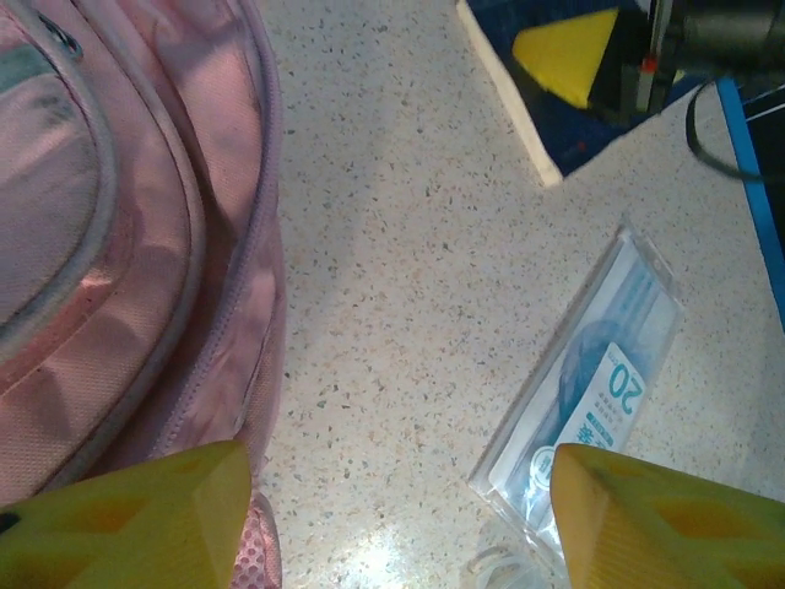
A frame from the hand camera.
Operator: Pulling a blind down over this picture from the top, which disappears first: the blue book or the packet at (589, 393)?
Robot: the blue book
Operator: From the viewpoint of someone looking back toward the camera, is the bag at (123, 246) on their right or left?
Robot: right
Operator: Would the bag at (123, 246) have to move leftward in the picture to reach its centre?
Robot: no
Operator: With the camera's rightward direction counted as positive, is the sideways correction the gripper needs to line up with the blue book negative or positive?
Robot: positive
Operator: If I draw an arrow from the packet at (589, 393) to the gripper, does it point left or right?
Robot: left
